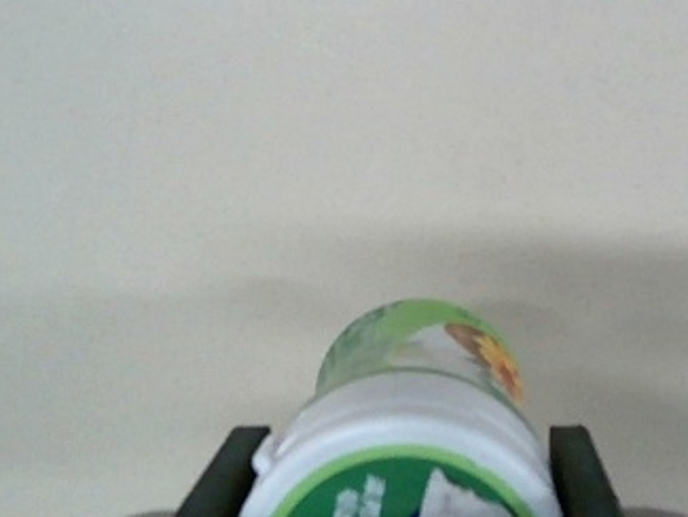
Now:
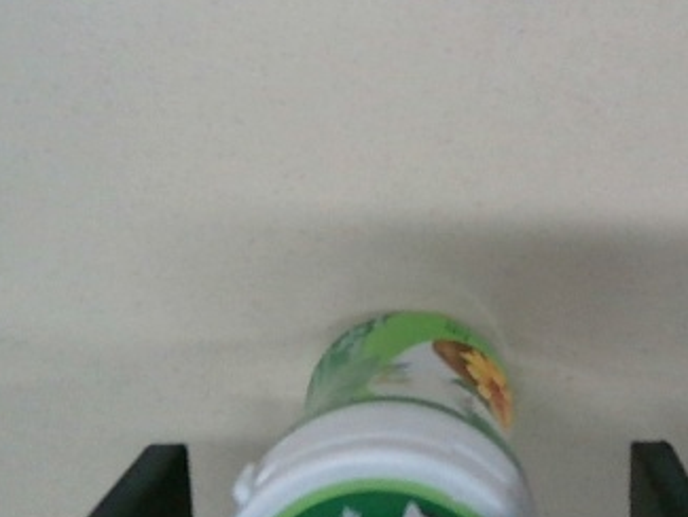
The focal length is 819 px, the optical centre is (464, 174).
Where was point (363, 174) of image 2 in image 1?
[427, 138]
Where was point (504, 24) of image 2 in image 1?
[542, 20]
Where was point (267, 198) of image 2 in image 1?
[351, 155]
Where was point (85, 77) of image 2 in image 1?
[210, 57]
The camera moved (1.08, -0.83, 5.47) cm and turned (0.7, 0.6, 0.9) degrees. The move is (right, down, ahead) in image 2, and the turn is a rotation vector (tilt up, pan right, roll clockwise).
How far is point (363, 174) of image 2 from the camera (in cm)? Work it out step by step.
Same point in image 1: (427, 138)
Lens distortion: small
With the camera's turn undone = (427, 138) rotated by (-0.7, -0.6, -0.9) degrees = (418, 149)
Disparity in x = 418 − 363 = 55 px
Pixels from centre = 418 − 464 = -46 px
Depth = (focal length × move right − pixels from centre × move ahead) / disparity = (819 × 1.08 − (-46) × 5.47) / 55 = (884.52 − (-251.62)) / 55 = 1136.14 / 55 = 20.7 cm
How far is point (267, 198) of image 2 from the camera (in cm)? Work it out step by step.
Same point in image 1: (351, 155)
Lens distortion: small
With the camera's turn undone = (351, 155) rotated by (-0.7, -0.6, -0.9) degrees = (342, 167)
Disparity in x = 342 − 267 = 75 px
Pixels from centre = 342 − 464 = -122 px
Depth = (focal length × move right − pixels from centre × move ahead) / disparity = (819 × 1.08 − (-122) × 5.47) / 75 = (884.52 − (-667.34)) / 75 = 1551.86 / 75 = 20.7 cm
